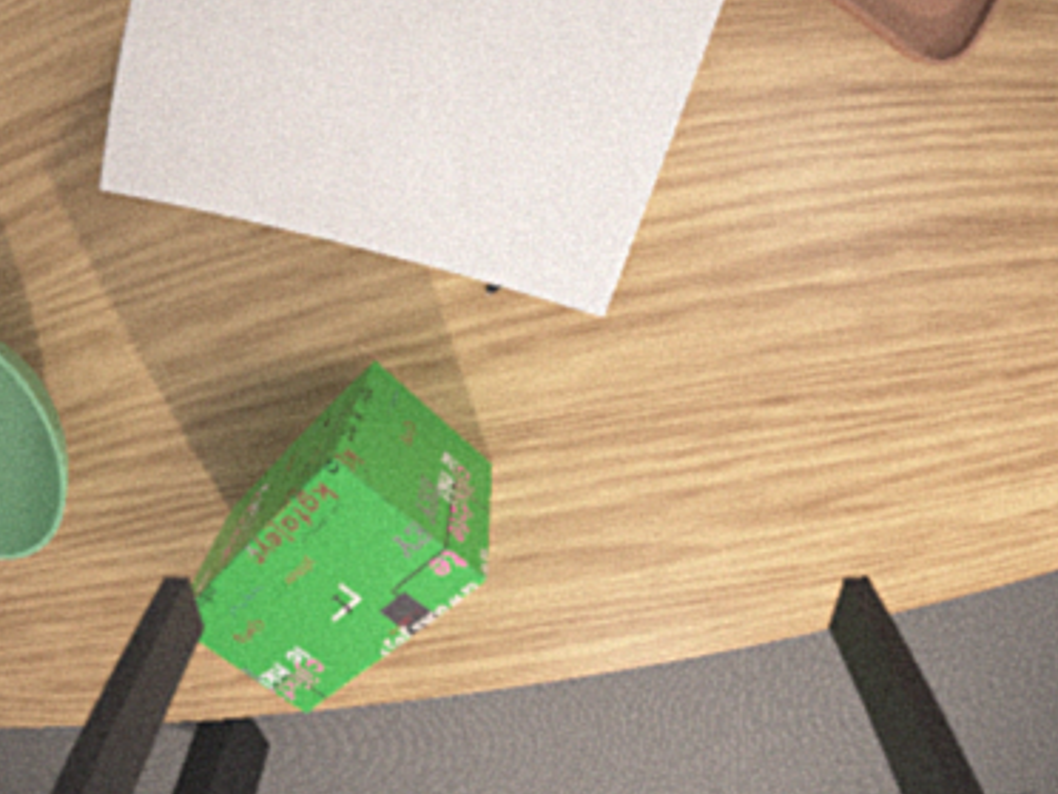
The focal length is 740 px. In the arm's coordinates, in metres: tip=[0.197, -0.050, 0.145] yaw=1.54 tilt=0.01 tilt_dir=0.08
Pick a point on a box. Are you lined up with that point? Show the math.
Box: at (419, 32)
Spot straight below the gripper: (515, 241)
Error right in the picture: about -0.029 m
Error up in the picture: about 0.086 m
Picture right, in the arm's axes = (cos(yaw), sin(yaw)) = (cos(1.54), sin(1.54)) = (0.031, 1.000)
Picture up, in the arm's axes = (-sin(yaw), cos(yaw)) = (-1.000, 0.031)
Move = error right * picture right + error up * picture up = -0.029 * (0.031, 1.000) + 0.086 * (-1.000, 0.031) = (-0.087, -0.026) m
Target = tip + move = (0.197, -0.050) + (-0.087, -0.026) = (0.110, -0.076) m
Distance to move = sqrt((-0.087)^2 + (-0.026)^2) = 0.091 m
Lined up (within 0.02 m)? 0.091 >= 0.02, so no
